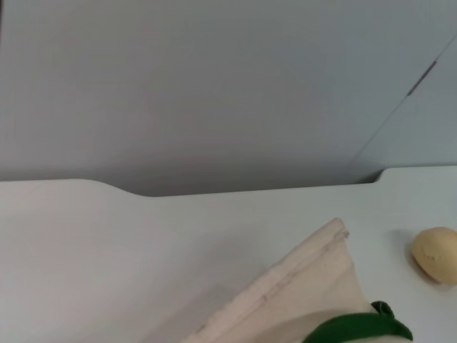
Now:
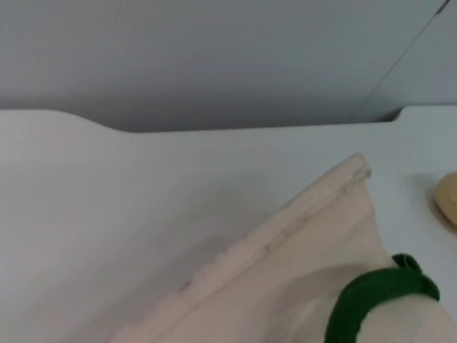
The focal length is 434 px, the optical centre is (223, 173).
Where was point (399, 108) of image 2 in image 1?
[380, 170]
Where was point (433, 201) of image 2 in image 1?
[411, 254]
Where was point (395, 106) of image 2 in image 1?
[377, 167]
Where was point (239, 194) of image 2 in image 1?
[241, 248]
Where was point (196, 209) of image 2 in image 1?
[205, 262]
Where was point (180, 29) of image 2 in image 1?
[193, 111]
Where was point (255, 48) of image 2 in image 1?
[255, 124]
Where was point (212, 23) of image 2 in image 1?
[220, 106]
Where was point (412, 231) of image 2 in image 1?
[392, 282]
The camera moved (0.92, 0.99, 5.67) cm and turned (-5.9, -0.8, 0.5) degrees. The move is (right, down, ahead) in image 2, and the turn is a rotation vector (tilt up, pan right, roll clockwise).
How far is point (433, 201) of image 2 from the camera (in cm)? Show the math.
Match in image 1: (411, 254)
Lens distortion: small
With the camera's turn undone = (411, 254) rotated by (5.9, 0.8, -0.5) degrees = (416, 207)
Parallax in x = 416 - 433 = -17 px
Pixels from centre = 416 - 223 = 193 px
Depth = (focal length * move right - pixels from centre * move ahead) / parallax = (434 * 0.92 - 193 * 5.67) / (-17) = (399.28 - 1094.31) / (-17) = -695.03 / (-17) = 40.9 cm
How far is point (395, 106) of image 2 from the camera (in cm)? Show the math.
Match in image 1: (377, 167)
Lens distortion: small
With the camera's turn undone = (377, 167) rotated by (5.9, 0.8, -0.5) degrees = (385, 121)
Parallax in y = 121 - 106 = 15 px
Pixels from centre = 121 - 173 = -52 px
Depth = (focal length * move down - pixels from centre * move ahead) / parallax = (434 * 0.99 - (-52) * 5.67) / 15 = (429.66 - (-294.84)) / 15 = 724.5 / 15 = 48.3 cm
